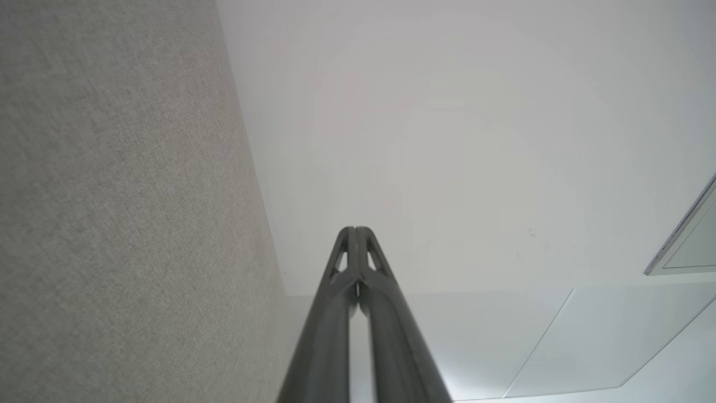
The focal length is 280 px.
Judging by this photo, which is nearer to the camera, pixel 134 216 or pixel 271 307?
pixel 134 216

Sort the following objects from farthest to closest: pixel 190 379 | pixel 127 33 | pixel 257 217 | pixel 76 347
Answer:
pixel 257 217 > pixel 190 379 > pixel 127 33 > pixel 76 347

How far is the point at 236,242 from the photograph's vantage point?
12.75 inches

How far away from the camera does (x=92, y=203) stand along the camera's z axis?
0.15 meters

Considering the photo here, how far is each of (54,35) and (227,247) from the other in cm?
22.1

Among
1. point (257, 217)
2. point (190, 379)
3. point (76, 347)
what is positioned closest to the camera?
point (76, 347)

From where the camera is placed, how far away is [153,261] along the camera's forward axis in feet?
0.63

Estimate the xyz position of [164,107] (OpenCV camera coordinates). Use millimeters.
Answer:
(-146, -63, 208)

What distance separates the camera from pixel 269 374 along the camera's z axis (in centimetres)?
43.6

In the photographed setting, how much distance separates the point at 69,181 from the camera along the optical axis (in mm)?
137

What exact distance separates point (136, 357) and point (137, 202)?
0.10m

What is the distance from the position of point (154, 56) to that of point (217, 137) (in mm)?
99

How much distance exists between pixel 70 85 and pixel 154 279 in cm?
13.0

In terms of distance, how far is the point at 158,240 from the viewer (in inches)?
7.77

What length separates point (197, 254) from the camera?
243 millimetres

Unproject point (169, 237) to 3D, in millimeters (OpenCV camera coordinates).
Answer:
(-142, 37, 208)

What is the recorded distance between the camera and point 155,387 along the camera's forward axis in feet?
0.62

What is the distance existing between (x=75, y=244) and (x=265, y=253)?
0.998 feet

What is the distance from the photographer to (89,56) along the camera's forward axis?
14.8cm

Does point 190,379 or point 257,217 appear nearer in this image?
point 190,379

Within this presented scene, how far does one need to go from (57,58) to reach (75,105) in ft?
0.08

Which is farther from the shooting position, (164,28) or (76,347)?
(164,28)

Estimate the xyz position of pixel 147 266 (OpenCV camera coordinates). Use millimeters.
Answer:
(-143, 53, 187)
